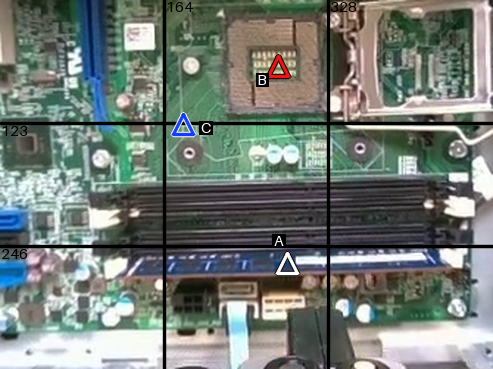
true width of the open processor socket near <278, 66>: 3.9 cm
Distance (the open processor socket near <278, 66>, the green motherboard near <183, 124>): 4.9 cm
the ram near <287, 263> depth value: 24.0 cm
